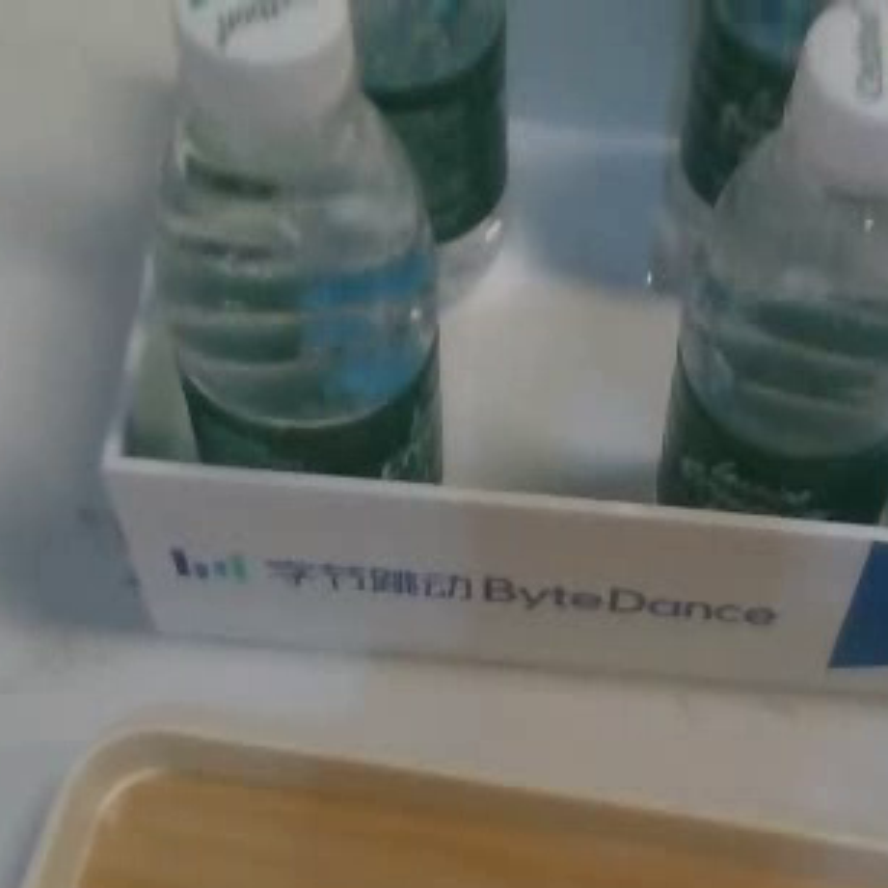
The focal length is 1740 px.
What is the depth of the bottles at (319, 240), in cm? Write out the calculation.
Physical size: about 5.6 cm
Edges: (158, 245), (430, 237)
Apparent size = sqrt((430 - 158)^2 + (245 - 237)^2) = 272 px
Distance = focal length * physical size / apparent size = 1740 * 5.6 / 272 = 35.8 cm
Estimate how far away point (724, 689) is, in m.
0.475
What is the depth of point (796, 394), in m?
0.383
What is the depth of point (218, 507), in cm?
40.7
